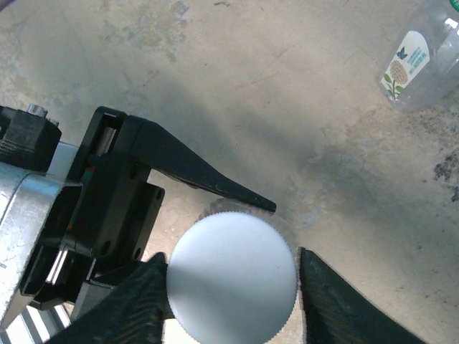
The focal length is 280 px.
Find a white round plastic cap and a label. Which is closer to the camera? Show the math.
White round plastic cap: pixel (232, 270), depth ≈ 8.7 cm
Label: pixel (412, 57), depth ≈ 23.8 cm
Comparison: 8.7 < 23.8
Closer: white round plastic cap
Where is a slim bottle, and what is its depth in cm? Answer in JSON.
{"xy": [419, 73], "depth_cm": 24.0}
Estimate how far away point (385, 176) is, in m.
0.282
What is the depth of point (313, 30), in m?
0.341
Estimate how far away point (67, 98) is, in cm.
36.9
